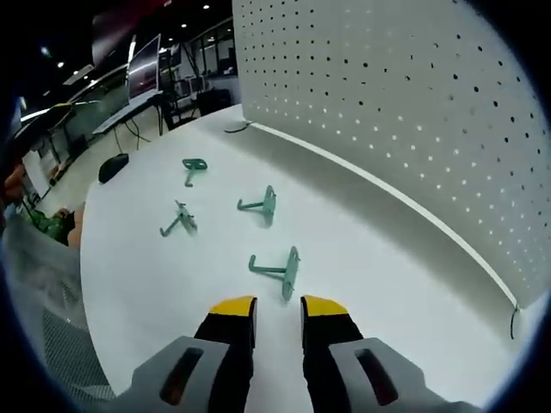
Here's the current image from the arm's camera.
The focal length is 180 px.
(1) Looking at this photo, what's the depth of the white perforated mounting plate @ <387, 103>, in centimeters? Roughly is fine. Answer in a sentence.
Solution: The estimated depth of the white perforated mounting plate @ <387, 103> from the camera is 15 cm.
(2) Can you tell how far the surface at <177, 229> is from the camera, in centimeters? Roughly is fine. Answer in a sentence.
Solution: The surface at <177, 229> appears at a camera distance of 18 cm.
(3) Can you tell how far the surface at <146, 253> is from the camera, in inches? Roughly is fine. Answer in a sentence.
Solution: The estimated depth of the surface at <146, 253> from the camera is 6 in.
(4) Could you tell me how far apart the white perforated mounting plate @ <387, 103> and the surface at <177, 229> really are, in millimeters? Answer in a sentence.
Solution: The actual distance between the white perforated mounting plate @ <387, 103> and the surface at <177, 229> is close to 278 mm.
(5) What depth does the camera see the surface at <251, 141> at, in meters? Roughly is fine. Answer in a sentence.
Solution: The z-distance from the camera to the surface at <251, 141> is 0.31 m.
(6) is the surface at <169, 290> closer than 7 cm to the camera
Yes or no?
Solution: No
